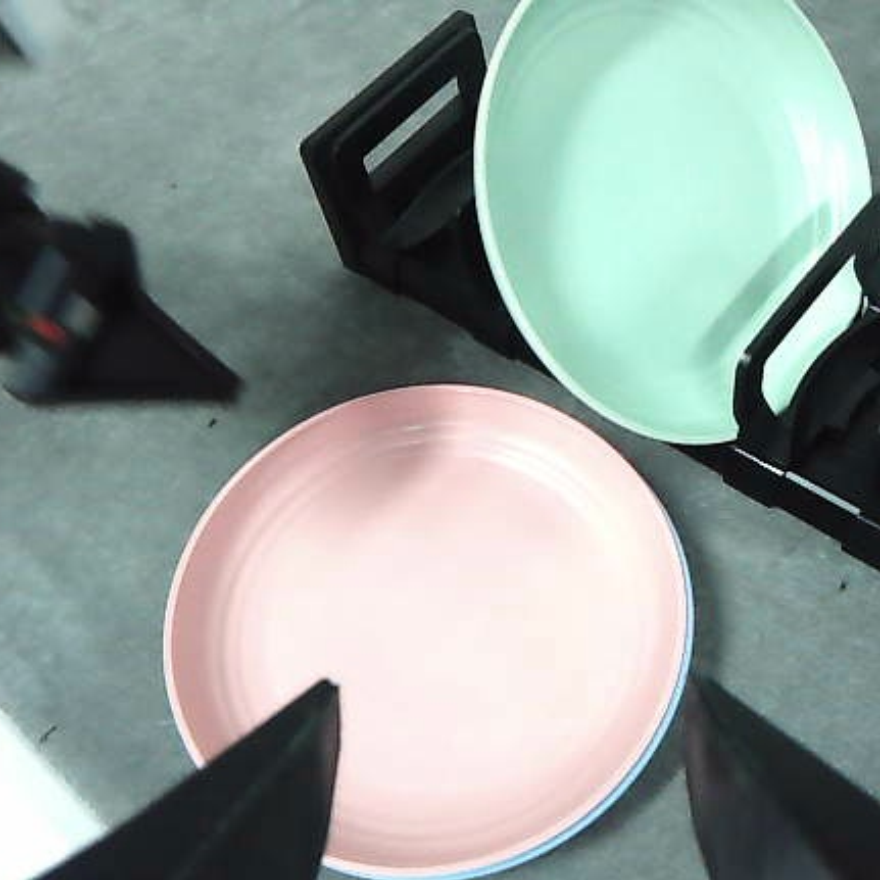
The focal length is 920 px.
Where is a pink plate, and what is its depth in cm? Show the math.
Location: (431, 623)
Endpoints: (236, 473), (631, 783)
Apparent span = √((631 − 236)² + (783 − 473)²) = 502 px
True span ≈ 20.2 cm
Depth = focal length × true span ÷ apparent span = 920 × 20.2 ÷ 502 = 37.0 cm
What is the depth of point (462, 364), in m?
0.454
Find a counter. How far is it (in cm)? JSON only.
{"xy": [105, 470], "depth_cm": 44.7}
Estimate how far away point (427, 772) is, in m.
0.351
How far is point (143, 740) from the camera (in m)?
0.377
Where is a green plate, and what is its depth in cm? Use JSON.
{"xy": [664, 194], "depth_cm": 39.0}
